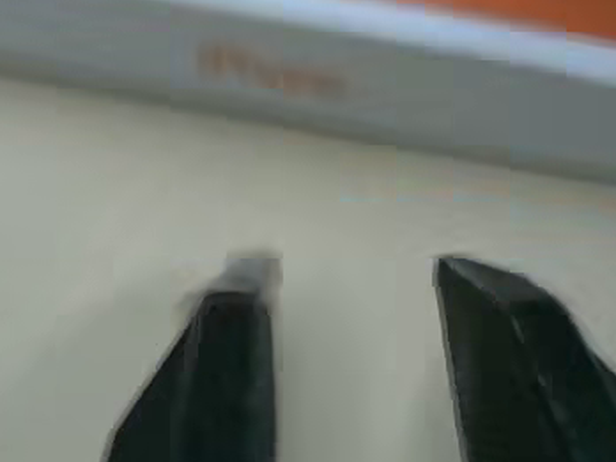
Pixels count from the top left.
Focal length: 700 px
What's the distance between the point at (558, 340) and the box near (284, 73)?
0.085 meters
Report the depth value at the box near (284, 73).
0.139 meters
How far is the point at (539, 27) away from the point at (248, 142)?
0.062 meters
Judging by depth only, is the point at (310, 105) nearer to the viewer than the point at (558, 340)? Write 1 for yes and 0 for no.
0
